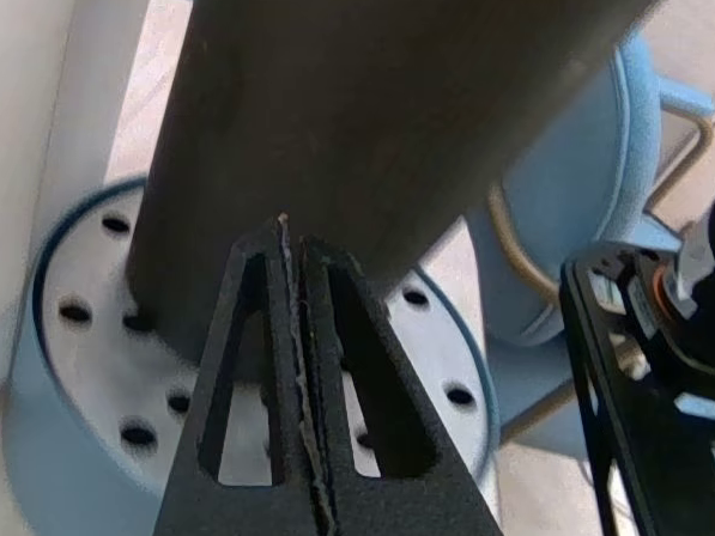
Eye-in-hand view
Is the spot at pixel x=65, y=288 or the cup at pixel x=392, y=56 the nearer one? cup at pixel x=392, y=56
